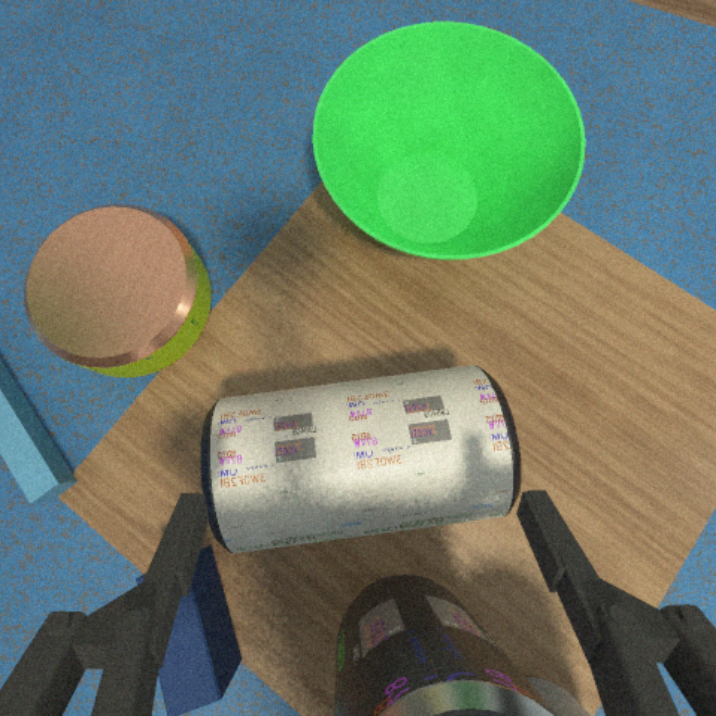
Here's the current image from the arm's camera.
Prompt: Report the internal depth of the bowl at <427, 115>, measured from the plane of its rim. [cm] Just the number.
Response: 5.4

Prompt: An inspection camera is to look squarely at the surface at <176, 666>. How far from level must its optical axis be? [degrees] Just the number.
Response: 90

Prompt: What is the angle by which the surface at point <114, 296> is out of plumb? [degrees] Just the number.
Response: 90

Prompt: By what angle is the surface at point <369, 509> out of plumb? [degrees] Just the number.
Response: 51

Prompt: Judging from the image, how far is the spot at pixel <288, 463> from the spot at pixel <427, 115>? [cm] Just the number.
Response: 20.4

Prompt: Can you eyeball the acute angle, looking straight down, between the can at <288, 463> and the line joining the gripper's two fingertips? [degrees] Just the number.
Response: 7

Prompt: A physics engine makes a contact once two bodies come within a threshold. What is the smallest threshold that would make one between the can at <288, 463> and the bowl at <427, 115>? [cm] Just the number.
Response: 4.6

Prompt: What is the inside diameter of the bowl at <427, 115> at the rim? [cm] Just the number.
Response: 12.0

